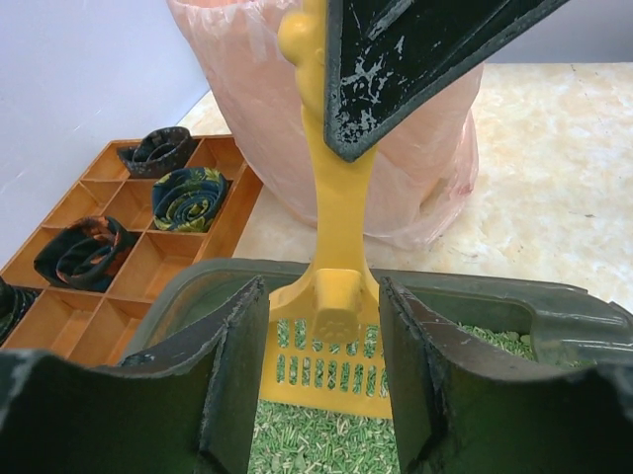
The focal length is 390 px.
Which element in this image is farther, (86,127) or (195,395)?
(86,127)

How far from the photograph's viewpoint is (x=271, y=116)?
0.27m

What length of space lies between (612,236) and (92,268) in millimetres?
520

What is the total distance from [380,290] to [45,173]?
57.1cm

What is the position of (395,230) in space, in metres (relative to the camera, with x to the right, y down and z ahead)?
(0.062, -0.006, 0.328)

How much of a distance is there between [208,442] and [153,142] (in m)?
0.54

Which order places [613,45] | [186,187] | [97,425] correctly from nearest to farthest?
[97,425]
[186,187]
[613,45]

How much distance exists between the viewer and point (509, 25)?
3.67 inches

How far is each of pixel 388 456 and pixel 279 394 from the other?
0.09m

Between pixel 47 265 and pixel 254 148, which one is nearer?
pixel 254 148

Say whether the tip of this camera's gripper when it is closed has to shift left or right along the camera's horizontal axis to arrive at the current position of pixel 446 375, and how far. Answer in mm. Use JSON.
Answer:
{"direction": "right", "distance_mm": 20}

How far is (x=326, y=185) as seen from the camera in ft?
0.44

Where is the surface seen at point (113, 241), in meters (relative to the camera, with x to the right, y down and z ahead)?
(-0.232, 0.004, 0.428)

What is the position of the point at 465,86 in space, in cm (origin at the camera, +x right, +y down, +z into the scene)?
(10.1, -10.6, 26.9)

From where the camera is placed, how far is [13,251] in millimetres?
510

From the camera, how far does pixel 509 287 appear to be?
251 mm

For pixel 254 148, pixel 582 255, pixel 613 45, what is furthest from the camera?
pixel 613 45

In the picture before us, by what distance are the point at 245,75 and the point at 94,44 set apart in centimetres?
44.5

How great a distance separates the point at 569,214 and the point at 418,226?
0.16 meters

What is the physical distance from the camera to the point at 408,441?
3.69 inches

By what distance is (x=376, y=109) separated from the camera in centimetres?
10.9

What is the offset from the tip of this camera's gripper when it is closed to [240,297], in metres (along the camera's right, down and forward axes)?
(-0.026, 0.000, -0.029)

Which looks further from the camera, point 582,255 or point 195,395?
point 582,255

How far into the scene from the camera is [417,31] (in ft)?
0.32

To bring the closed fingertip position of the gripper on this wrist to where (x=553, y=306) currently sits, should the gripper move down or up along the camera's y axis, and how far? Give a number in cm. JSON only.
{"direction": "down", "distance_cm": 2.4}

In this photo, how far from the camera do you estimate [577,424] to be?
3.6 cm

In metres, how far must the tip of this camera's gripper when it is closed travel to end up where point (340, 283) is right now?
0.008
